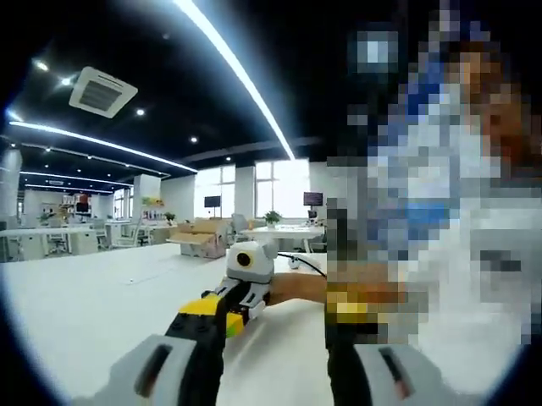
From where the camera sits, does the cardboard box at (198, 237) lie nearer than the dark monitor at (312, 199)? Yes
